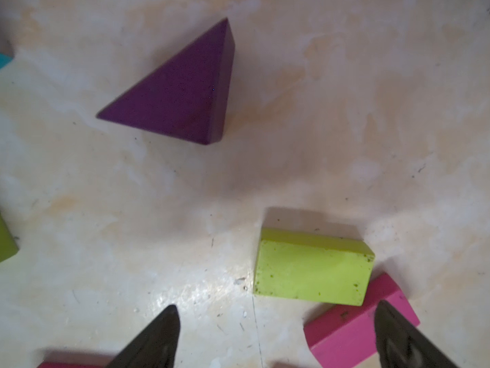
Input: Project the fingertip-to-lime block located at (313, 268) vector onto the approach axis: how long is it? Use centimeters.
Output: Roughly 2.8 centimetres.
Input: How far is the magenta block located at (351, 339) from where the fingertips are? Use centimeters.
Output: Roughly 6.6 centimetres.
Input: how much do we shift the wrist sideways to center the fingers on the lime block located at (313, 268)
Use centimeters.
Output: Right 2.1 centimetres.
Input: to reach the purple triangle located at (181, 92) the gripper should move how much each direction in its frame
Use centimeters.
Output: Left 3.4 centimetres, then up 8.0 centimetres, then forward 2.8 centimetres.
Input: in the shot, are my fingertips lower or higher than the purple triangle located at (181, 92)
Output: Lower.
